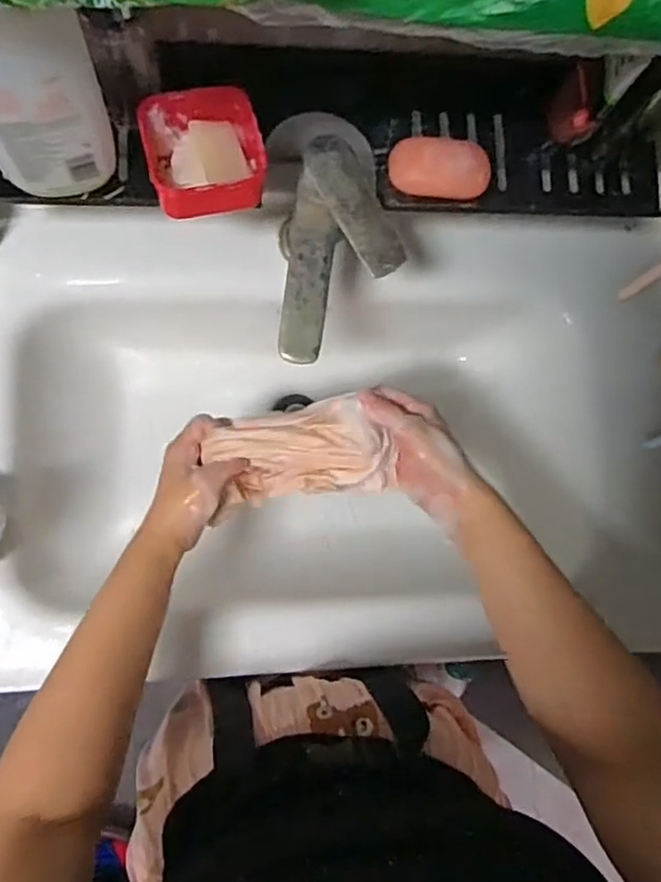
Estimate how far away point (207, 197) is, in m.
0.485
